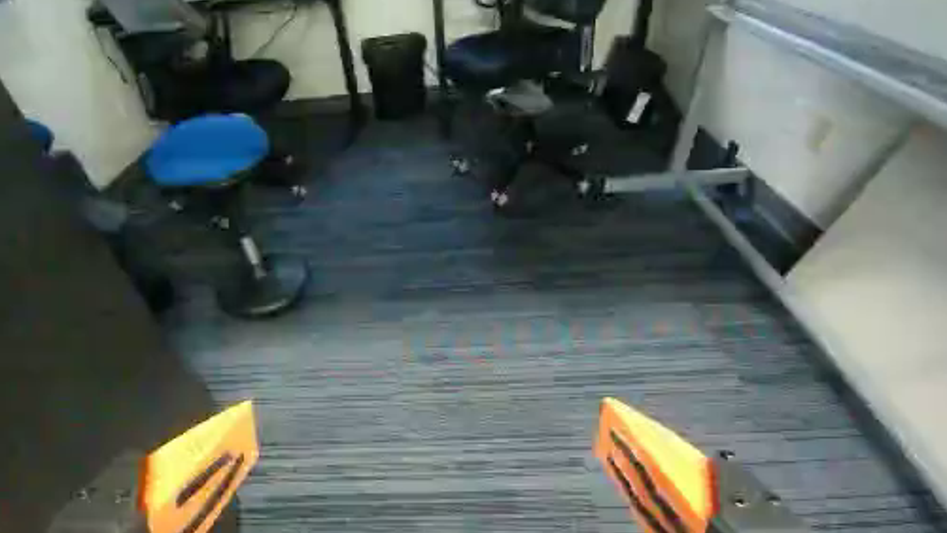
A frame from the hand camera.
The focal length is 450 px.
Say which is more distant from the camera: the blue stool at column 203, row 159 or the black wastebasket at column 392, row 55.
The black wastebasket is deeper.
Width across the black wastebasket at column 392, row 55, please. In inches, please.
About 11.7 in, judging by the image.
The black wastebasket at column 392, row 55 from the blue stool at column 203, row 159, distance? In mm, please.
Straight line: 1759 mm.
